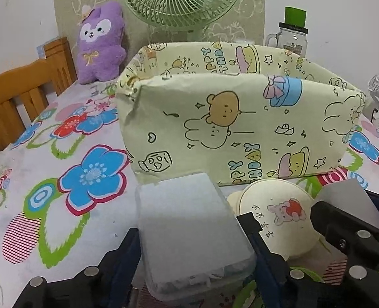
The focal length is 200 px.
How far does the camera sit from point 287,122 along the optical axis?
0.414ft

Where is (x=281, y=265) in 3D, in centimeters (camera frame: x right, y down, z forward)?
(4.1, 4.8, 7.2)

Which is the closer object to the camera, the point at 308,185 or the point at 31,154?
the point at 308,185

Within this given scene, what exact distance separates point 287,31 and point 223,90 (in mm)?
420

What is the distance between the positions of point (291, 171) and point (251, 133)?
0.066 m

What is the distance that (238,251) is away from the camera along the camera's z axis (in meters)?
0.091

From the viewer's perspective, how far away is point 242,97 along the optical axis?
11.0cm

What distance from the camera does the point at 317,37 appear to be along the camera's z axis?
0.471m

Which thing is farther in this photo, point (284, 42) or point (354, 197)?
point (284, 42)

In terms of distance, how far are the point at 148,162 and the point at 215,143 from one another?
4.8 cm

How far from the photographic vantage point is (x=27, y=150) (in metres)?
0.241

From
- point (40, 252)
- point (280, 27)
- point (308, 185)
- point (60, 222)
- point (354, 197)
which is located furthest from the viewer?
point (280, 27)

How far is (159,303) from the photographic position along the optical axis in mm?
99

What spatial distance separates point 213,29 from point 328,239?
0.562 meters

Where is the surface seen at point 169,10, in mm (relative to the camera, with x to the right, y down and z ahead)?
(-36, -256, 286)

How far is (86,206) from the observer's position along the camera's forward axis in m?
0.159

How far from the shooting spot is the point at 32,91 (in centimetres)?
49.1

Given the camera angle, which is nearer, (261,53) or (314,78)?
(314,78)

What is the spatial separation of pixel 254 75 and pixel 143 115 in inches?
2.71

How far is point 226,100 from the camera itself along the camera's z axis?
0.110 metres

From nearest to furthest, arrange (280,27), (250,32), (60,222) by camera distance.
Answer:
1. (60,222)
2. (280,27)
3. (250,32)

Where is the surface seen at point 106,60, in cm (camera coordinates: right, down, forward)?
(-19.6, -23.0, 41.6)

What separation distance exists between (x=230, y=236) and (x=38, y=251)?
0.524ft
